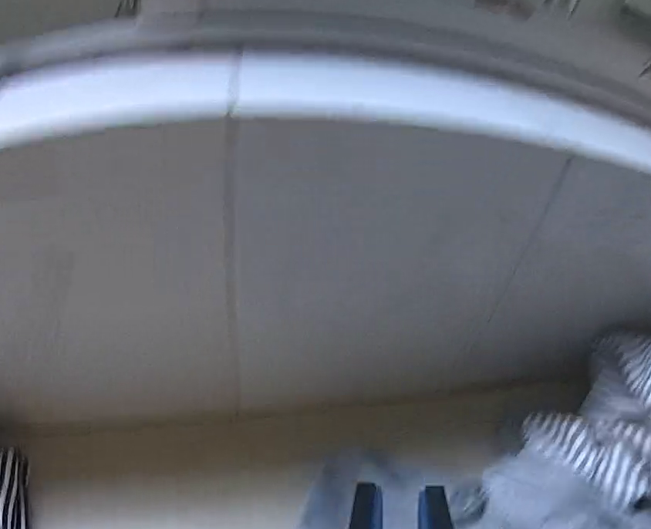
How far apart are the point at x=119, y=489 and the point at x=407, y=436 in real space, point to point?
25.0 cm

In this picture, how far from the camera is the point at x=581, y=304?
37.5 cm

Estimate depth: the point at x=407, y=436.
38.2 cm

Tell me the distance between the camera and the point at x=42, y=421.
34.2 cm

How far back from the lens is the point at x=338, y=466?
35.3 cm

